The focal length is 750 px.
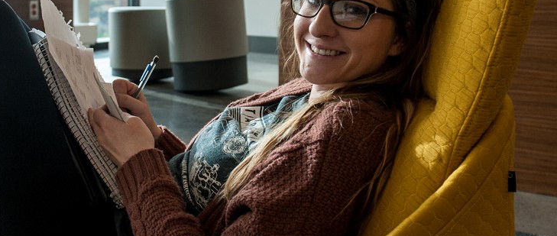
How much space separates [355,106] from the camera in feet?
3.00

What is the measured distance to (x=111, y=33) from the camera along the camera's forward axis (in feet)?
14.1

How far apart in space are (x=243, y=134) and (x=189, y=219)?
0.22 metres

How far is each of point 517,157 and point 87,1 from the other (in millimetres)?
4512

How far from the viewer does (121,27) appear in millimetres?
4229

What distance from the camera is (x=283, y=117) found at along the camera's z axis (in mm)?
1071

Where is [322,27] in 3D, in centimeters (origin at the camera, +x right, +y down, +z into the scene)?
(6, -12, 100)

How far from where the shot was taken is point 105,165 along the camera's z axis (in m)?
1.01

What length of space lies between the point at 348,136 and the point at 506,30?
20 cm

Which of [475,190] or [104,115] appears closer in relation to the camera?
[475,190]

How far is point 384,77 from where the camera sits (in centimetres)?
98

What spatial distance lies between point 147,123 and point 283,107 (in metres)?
0.27

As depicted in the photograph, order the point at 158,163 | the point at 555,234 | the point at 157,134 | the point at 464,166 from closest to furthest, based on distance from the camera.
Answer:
the point at 464,166 → the point at 158,163 → the point at 157,134 → the point at 555,234

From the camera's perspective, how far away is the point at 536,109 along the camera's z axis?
7.28ft

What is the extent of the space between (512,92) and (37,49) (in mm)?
1571

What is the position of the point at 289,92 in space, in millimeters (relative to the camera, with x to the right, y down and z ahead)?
(16, -39, 1161)

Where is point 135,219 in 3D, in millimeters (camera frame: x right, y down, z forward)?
(-177, 126, 918)

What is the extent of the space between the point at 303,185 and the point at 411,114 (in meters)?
0.18

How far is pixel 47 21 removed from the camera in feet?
3.20

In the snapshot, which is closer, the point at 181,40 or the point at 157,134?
the point at 157,134

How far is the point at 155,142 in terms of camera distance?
4.20 ft

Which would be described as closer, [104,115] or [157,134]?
[104,115]

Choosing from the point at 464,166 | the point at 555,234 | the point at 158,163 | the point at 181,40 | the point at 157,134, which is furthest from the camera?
the point at 181,40
